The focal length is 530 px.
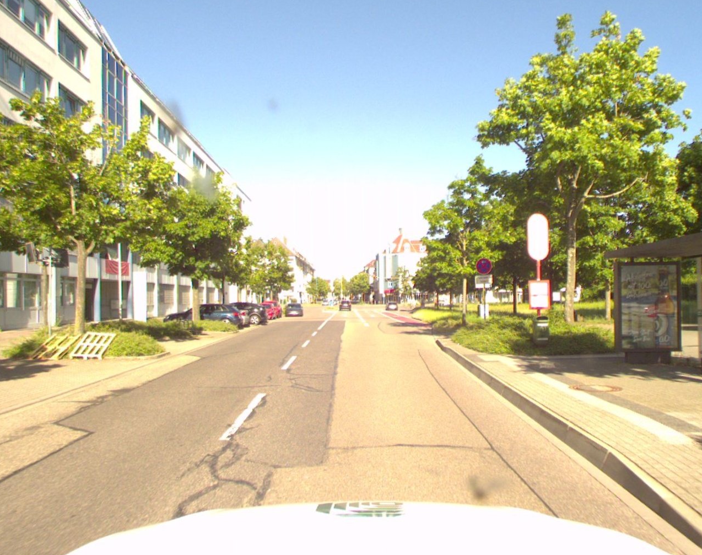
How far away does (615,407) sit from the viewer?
6.50 metres

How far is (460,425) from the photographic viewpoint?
21.1 feet

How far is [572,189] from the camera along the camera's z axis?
15.5 m

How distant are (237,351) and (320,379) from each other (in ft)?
21.3

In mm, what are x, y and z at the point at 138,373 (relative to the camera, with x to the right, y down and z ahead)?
(-4664, 2102, 11688)

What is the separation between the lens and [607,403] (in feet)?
22.4

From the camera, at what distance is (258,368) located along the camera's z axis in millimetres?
11751

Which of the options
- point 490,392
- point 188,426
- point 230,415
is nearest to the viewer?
point 188,426

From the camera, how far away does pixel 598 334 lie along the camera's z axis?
14.3 m

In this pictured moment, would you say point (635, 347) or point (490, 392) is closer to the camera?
point (490, 392)

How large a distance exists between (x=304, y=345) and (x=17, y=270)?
17.3 m

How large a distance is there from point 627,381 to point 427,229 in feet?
60.0

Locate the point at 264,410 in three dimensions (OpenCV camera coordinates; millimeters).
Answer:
(-1200, 1825, 7341)

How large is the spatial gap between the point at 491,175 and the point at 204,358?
1073cm

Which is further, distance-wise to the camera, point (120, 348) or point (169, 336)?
point (169, 336)

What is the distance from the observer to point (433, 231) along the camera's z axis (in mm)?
28829

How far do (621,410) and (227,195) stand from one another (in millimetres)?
24491

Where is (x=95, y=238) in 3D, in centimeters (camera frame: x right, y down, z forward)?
(-771, -112, 1620)

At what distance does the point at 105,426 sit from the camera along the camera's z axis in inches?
258

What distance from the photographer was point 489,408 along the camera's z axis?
7.52 meters

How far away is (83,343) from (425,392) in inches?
407

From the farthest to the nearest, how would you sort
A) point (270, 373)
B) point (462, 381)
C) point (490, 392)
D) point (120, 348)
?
point (120, 348)
point (270, 373)
point (462, 381)
point (490, 392)

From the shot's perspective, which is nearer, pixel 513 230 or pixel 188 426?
pixel 188 426
